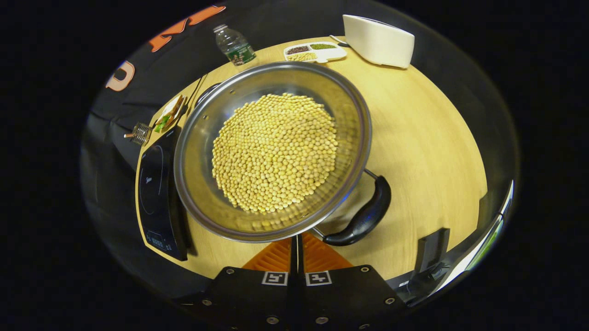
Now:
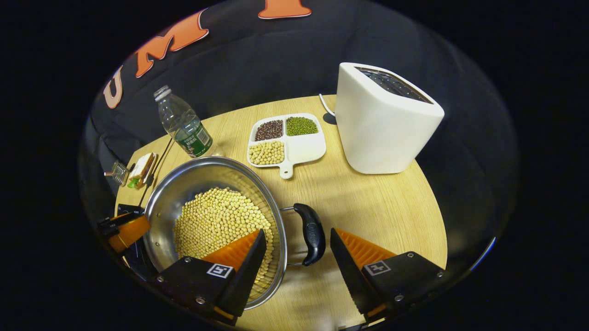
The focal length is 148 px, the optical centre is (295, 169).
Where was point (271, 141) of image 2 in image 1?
[302, 52]
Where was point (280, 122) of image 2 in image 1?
[304, 46]
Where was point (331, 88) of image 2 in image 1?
[338, 31]
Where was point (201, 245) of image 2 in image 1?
[253, 117]
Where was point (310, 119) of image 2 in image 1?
[328, 44]
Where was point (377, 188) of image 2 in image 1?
[390, 73]
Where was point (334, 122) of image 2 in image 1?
[347, 46]
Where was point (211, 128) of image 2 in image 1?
hidden
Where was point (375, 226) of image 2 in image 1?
[398, 91]
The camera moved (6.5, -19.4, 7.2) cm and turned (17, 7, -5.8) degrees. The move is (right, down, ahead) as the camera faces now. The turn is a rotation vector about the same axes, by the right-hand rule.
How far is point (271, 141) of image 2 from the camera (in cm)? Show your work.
Same point in image 1: (302, 52)
Lens distortion: too large to triangulate
Estimated depth ≈ 31.2 cm
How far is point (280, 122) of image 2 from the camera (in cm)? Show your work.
Same point in image 1: (304, 46)
Lens distortion: too large to triangulate
Estimated depth ≈ 35.7 cm
